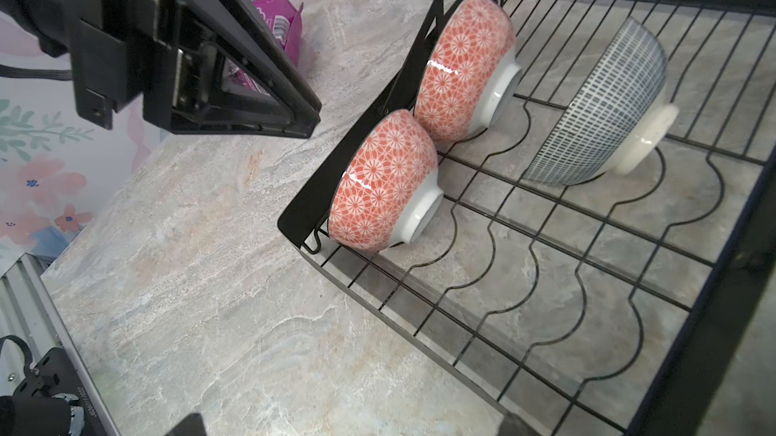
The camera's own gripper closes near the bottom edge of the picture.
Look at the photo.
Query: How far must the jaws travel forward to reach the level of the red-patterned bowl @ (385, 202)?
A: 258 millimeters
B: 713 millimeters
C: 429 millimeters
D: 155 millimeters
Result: D
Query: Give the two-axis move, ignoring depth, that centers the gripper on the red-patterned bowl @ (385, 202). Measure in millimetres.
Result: 20 millimeters to the right, 19 millimeters up.
